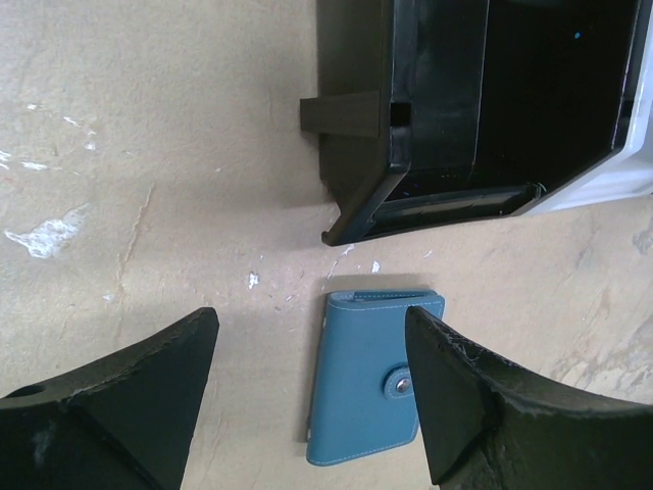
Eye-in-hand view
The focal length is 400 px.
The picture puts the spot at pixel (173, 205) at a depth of 17.4 cm.
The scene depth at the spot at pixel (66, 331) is 17.0 cm.
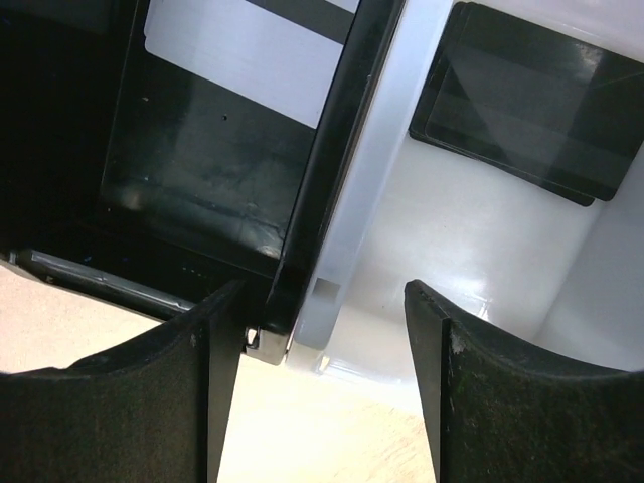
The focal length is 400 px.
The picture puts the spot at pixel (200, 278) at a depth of 16.8 cm.
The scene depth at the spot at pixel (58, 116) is 14.7 cm.
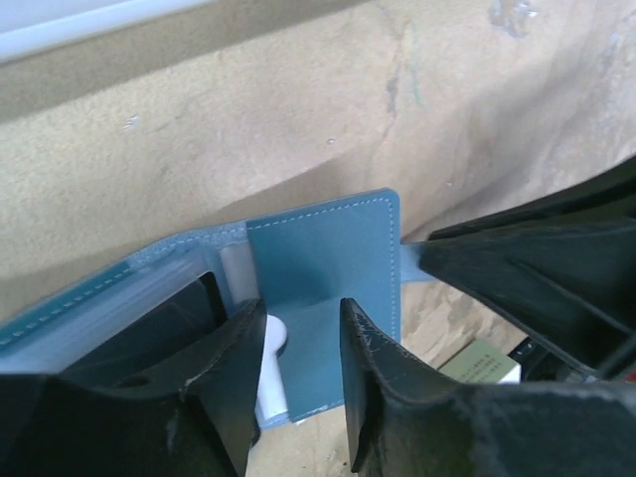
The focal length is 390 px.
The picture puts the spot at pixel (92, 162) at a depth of 11.0 cm.
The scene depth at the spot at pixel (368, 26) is 14.5 cm.
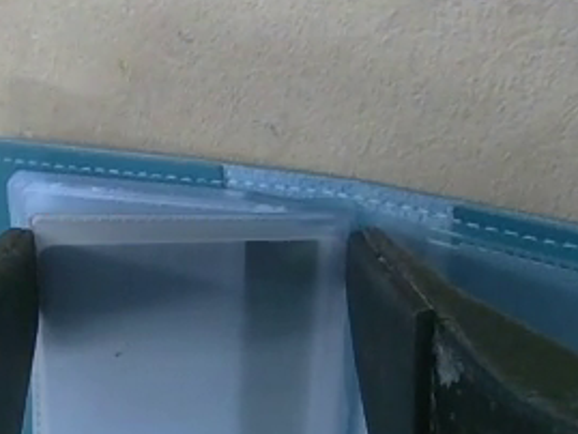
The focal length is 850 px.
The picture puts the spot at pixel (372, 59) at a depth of 14.3 cm.
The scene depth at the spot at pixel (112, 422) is 15.8 cm.
